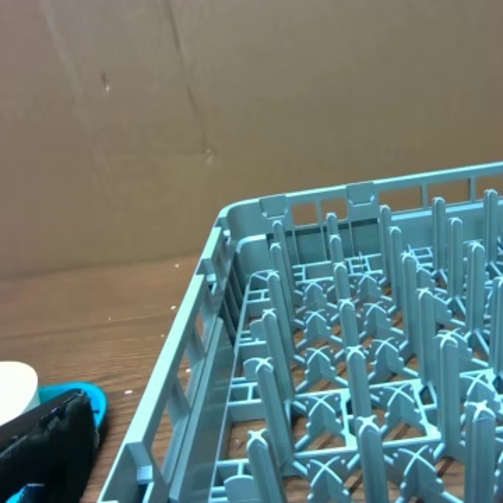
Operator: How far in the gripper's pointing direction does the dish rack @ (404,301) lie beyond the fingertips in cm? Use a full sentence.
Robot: Ignoring sideways offset, the dish rack @ (404,301) is ahead of the fingertips along the tool axis by 25.2 centimeters.
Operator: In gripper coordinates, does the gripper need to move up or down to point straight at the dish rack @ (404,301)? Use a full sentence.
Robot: In the gripper's own frame, the vertical direction toward the dish rack @ (404,301) is down.
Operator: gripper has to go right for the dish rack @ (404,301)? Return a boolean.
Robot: true
